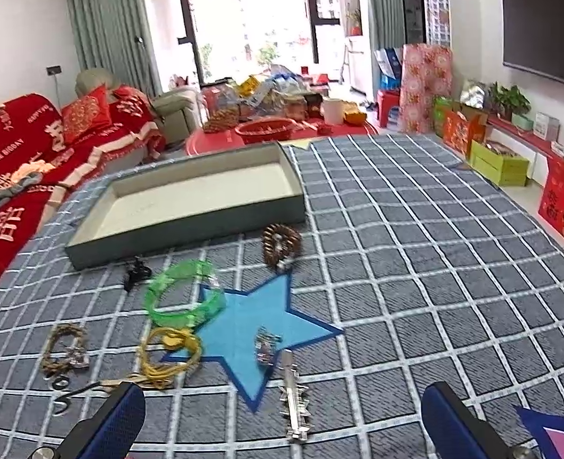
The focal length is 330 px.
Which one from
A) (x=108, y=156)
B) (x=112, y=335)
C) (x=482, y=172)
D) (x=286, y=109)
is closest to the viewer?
(x=112, y=335)

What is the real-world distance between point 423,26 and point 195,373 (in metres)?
3.437

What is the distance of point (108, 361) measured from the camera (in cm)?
22.9

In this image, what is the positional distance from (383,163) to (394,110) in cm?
255.6

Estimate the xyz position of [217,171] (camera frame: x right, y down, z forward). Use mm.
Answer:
(-105, -98, 531)

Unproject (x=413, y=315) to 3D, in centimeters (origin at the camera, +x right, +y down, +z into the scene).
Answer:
(10.5, 6.5, 23.9)

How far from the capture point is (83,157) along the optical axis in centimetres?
143.0

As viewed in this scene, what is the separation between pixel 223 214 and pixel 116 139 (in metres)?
1.773

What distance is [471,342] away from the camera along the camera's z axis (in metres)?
0.208

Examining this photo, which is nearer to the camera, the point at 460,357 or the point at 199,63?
the point at 460,357

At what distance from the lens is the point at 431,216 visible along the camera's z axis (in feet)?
1.191

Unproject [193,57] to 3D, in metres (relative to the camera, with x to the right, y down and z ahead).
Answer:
(-1.266, -2.583, 4.257)

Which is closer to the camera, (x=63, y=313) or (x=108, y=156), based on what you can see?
(x=63, y=313)

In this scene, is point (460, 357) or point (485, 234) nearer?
point (460, 357)

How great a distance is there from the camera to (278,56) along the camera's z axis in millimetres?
4411

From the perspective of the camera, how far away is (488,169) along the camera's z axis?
69.15 inches

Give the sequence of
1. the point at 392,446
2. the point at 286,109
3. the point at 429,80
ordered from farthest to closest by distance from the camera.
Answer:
the point at 429,80, the point at 286,109, the point at 392,446

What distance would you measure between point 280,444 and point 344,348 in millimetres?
85

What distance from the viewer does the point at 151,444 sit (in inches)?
6.54

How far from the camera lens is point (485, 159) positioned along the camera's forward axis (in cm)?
176.6

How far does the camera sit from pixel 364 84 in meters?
3.717

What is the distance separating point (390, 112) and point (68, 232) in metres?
2.842

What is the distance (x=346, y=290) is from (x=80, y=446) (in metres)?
0.240
